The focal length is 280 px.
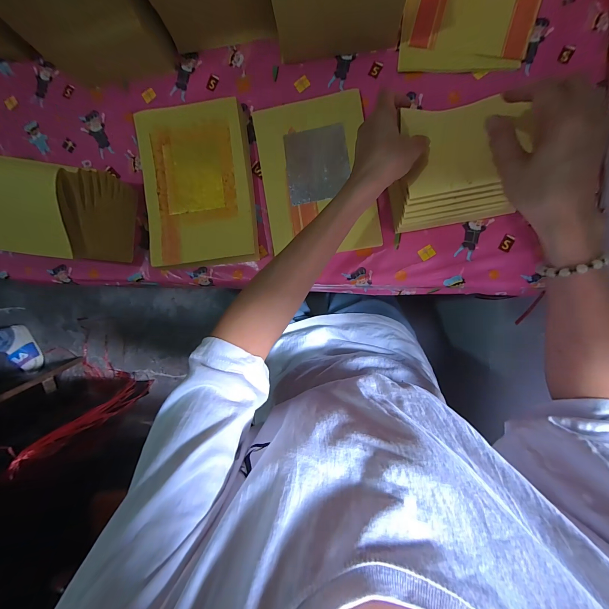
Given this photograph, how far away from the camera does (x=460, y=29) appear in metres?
0.39

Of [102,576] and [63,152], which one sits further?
[63,152]

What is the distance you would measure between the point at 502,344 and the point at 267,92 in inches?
26.18

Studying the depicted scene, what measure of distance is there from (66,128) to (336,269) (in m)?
0.48

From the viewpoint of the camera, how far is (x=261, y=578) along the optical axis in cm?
15.4

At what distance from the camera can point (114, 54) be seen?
1.298 ft

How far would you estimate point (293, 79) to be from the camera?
16.46 inches

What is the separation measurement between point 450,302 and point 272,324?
0.77 meters

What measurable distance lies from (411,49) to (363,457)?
1.722ft

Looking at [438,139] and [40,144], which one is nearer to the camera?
[438,139]

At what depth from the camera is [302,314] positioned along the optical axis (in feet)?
2.08

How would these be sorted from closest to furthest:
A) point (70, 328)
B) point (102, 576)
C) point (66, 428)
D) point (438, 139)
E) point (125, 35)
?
point (102, 576), point (438, 139), point (125, 35), point (66, 428), point (70, 328)

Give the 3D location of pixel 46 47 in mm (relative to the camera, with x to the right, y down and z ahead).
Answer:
(-353, -351, 382)

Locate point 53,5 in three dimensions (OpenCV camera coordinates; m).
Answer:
(-0.300, -0.357, 0.334)

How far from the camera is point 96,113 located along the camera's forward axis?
0.45m

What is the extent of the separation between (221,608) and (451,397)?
31.21 inches

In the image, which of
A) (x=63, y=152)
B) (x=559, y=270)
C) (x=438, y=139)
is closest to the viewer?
(x=559, y=270)

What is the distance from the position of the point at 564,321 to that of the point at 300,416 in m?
0.28

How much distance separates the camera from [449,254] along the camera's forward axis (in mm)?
401

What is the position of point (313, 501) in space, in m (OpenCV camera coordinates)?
(0.006, 0.138, 0.196)

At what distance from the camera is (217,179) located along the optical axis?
41.2cm

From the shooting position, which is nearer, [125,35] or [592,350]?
[592,350]

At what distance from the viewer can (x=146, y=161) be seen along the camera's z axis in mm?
421
